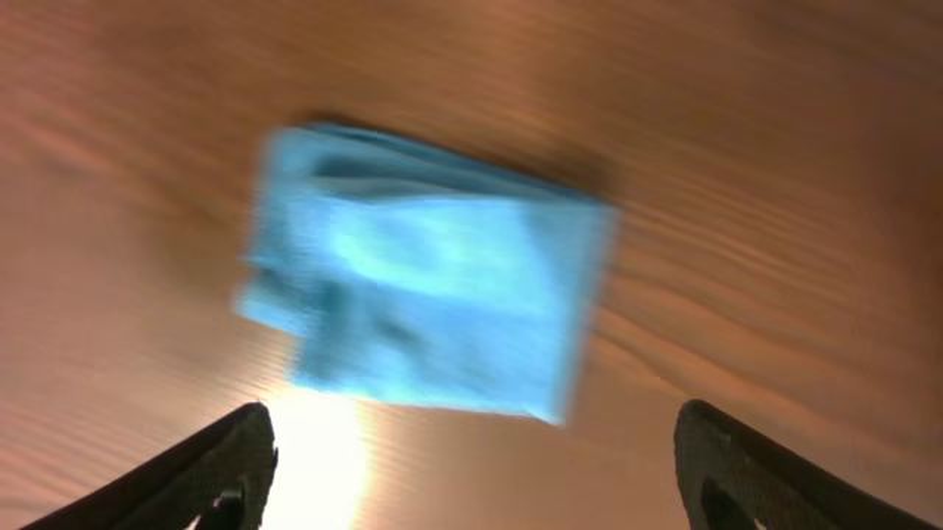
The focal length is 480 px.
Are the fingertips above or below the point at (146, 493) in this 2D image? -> Above.
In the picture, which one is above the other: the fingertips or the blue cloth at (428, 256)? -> The blue cloth at (428, 256).
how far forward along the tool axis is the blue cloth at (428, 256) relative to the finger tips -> 12.8 cm.
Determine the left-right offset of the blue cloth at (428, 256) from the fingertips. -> 1.9 cm left.
